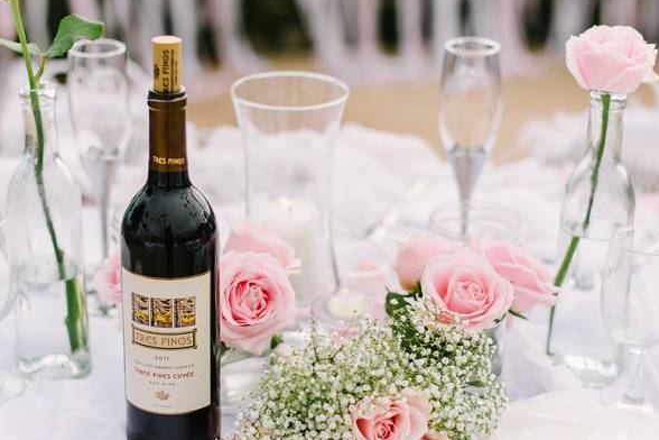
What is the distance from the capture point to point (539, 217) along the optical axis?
164cm

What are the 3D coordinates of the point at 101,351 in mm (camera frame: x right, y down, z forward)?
(-274, 158, 1298)

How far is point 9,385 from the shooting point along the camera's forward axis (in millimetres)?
1226

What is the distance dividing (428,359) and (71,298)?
1.40ft

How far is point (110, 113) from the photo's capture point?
1.40 meters

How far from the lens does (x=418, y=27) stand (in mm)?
4630

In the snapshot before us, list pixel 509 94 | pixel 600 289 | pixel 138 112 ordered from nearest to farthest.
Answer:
pixel 600 289, pixel 138 112, pixel 509 94

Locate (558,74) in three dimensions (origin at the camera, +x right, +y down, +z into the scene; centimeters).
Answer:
(98, -62, 469)

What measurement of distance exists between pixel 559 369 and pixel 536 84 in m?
3.48

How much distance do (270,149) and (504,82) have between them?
3.45 metres

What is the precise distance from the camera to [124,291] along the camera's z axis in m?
1.01

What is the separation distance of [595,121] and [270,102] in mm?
369

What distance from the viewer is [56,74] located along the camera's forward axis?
6.49ft

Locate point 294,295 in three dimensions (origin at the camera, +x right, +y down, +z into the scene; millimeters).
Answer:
(-37, 79, 1131)

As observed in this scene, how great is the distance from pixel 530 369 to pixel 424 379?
276 millimetres

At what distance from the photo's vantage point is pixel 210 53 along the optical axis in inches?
185

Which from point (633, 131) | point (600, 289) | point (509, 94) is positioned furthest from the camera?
point (509, 94)

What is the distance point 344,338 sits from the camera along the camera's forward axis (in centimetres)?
108

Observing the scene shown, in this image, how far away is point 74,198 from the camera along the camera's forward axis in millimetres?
1217

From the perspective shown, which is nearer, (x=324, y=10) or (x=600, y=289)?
(x=600, y=289)

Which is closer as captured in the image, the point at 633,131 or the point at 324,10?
the point at 633,131

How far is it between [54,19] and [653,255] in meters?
3.54

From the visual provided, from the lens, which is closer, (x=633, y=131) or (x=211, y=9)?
(x=633, y=131)
